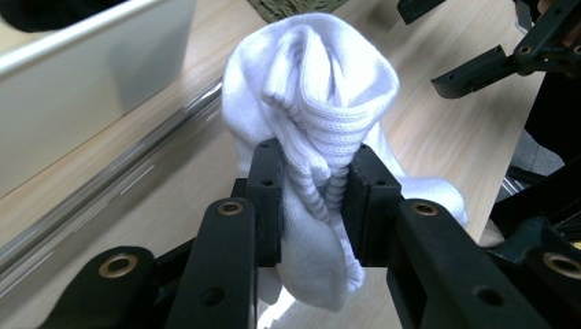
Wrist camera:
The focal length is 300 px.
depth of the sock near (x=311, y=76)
That's 8.7 cm.

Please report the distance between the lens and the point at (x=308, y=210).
9.4 cm or so.

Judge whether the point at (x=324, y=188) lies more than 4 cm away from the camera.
yes

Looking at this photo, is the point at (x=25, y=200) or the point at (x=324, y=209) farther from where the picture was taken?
It's the point at (x=25, y=200).

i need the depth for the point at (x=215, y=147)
About 17.3 cm from the camera.

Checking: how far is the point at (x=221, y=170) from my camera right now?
Somewhere near 16.9 cm.

